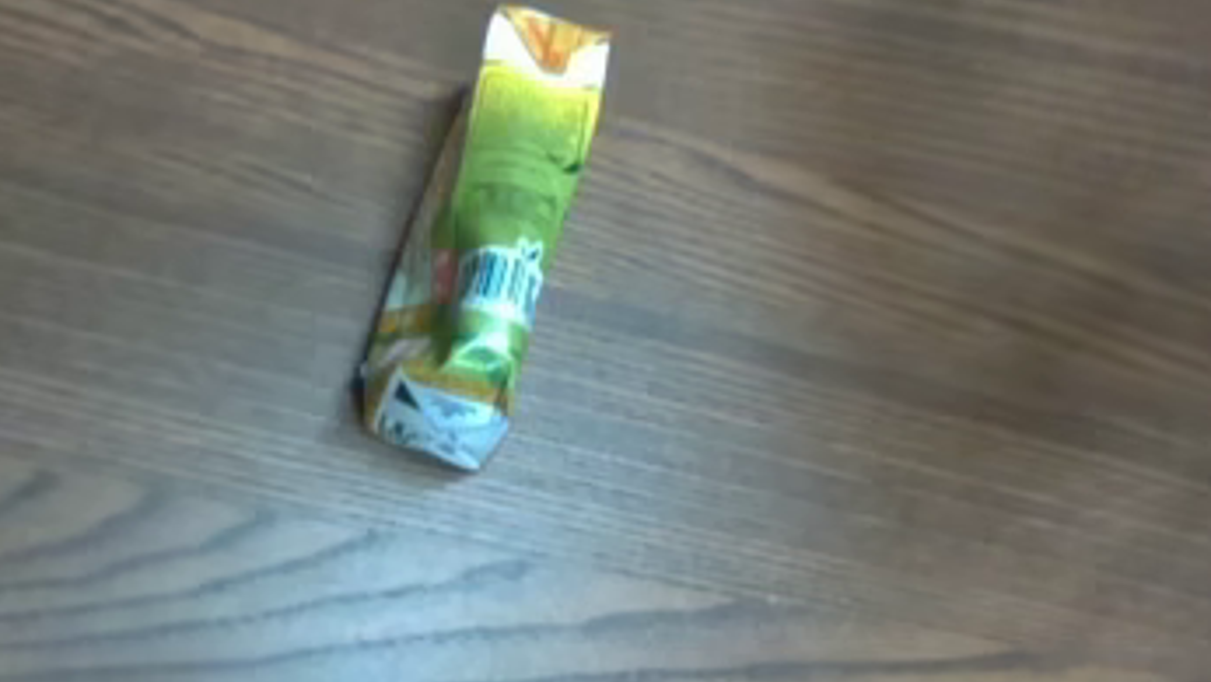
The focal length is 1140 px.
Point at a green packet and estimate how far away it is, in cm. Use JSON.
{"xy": [446, 351], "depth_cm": 30.9}
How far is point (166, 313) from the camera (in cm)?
34.2
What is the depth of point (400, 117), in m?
0.382
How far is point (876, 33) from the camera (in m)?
0.452
